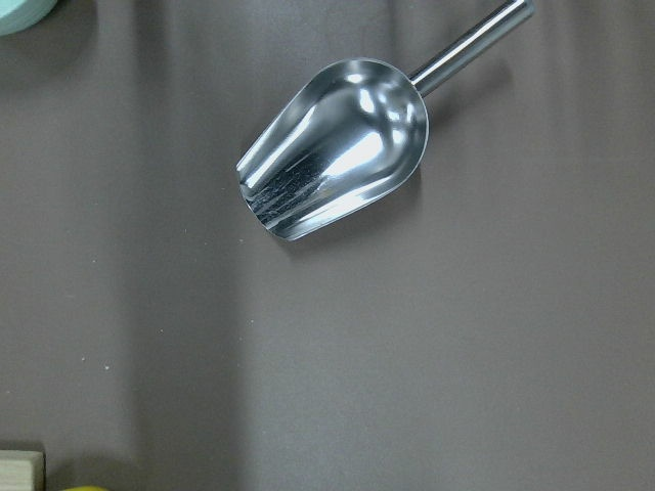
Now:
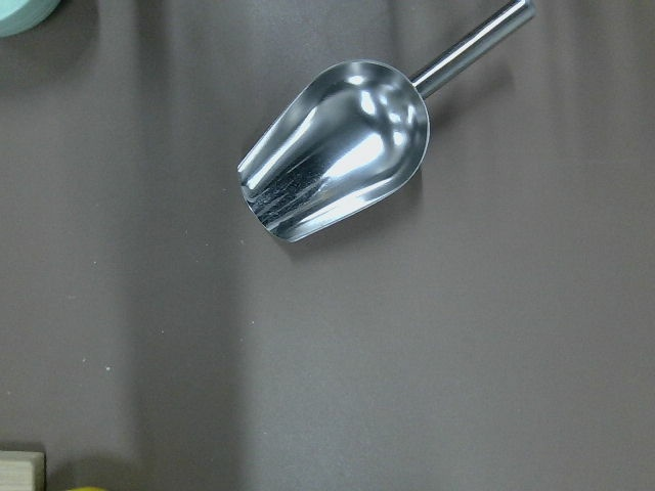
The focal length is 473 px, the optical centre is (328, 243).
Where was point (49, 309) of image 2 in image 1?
[48, 308]
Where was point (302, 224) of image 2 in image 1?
[301, 223]
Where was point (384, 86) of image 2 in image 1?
[383, 84]
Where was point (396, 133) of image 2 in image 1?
[395, 131]
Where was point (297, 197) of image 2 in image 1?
[296, 196]
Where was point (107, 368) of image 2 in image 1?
[106, 367]
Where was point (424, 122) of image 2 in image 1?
[423, 120]
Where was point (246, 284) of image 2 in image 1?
[245, 283]
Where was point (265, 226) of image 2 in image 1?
[264, 225]
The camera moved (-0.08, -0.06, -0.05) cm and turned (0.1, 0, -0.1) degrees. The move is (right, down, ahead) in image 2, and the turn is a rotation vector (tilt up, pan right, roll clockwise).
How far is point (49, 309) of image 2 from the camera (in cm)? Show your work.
In image 1: (48, 308)
Lens distortion: small
Without the rotation = (48, 308) rotated by (-0.1, 0, 0.1) degrees = (48, 308)
Parallax in x = 48 - 49 = -1 px, too small to triangulate
Depth by eye ≈ 36.8 cm
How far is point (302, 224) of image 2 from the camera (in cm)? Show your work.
In image 1: (301, 223)
Lens distortion: small
Without the rotation = (301, 223) rotated by (-0.1, 0, 0.1) degrees = (301, 224)
Parallax in x = 301 - 302 = -1 px, too small to triangulate
Depth by eye ≈ 35.7 cm
